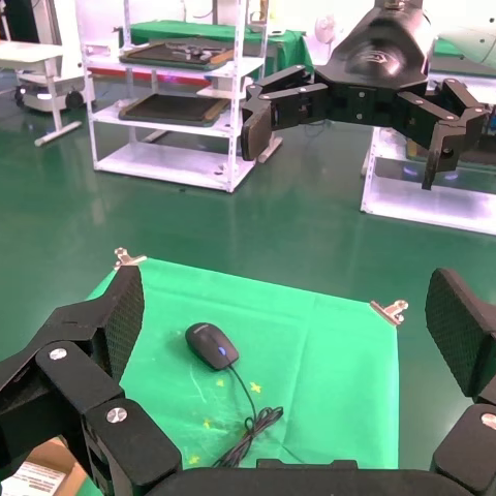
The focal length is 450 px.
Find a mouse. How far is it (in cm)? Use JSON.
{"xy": [209, 343], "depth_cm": 123.1}
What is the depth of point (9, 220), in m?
2.322
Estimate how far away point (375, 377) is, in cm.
124.8
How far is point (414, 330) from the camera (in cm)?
178.9
